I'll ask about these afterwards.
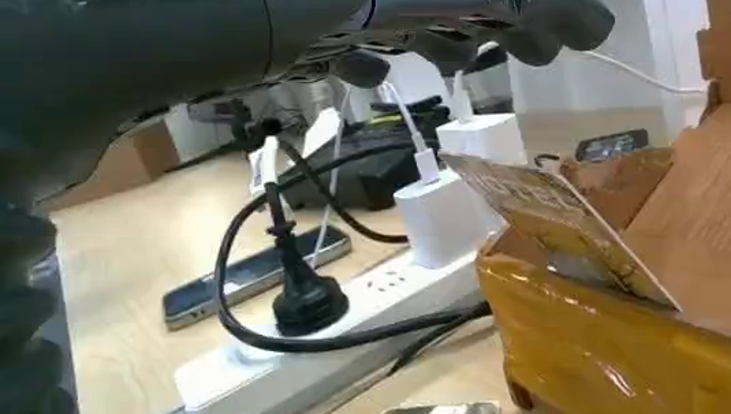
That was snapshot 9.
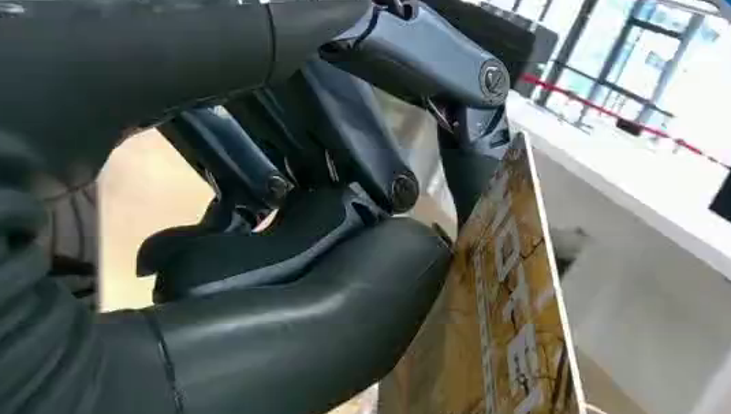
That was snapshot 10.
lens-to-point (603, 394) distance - 27.1 inches
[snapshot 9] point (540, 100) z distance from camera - 29.5 inches
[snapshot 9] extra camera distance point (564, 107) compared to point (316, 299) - 15.7 inches
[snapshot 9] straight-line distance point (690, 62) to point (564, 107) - 12.4 inches
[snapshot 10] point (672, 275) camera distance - 26.5 inches
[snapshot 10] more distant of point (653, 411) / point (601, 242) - point (601, 242)
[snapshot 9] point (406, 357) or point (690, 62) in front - point (406, 357)
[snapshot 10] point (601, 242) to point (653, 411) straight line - 9.1 inches
